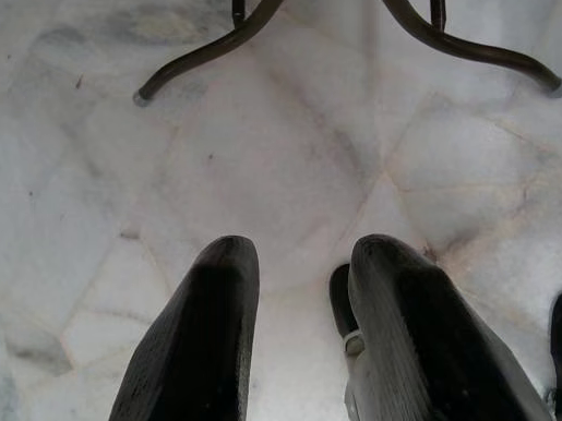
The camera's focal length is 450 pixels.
Q1. Distance of pixel (492, 175) from the lens, in mm? Format: JSON
A1. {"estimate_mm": 666}

Q2. Say the depth of pixel (102, 46). Measure in mm. Format: JSON
A2. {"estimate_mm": 804}

Q3. Depth of pixel (145, 232) from the viewer, in mm? Format: JSON
A3. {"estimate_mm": 727}

Q4. Say the depth of pixel (85, 280). Measure in mm. Format: JSON
A4. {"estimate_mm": 730}

Q5. How far would I have to move to get from pixel (102, 46) to the pale marble floor at pixel (51, 177) in a straight line, in mm? Format: JSON
A5. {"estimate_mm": 254}

Q6. Give me the depth of the pale marble floor at pixel (51, 177). Measure in mm. Format: JSON
A6. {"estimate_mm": 770}

Q7. How far back from the lens is pixel (238, 118), in mm? Format: JSON
A7. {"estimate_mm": 731}

